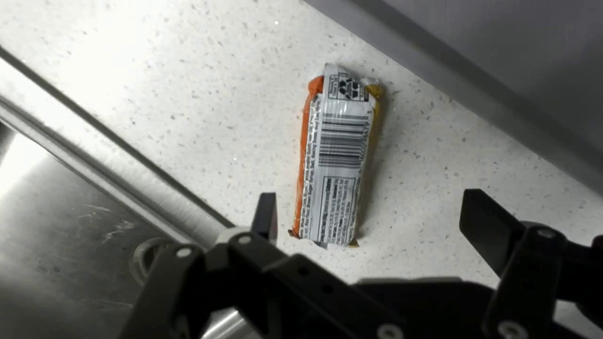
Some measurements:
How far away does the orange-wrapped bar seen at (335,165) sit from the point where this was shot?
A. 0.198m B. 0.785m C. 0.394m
A.
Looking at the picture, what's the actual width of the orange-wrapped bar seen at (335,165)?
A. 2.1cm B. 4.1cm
B.
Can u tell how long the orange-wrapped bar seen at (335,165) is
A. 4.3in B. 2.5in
A.
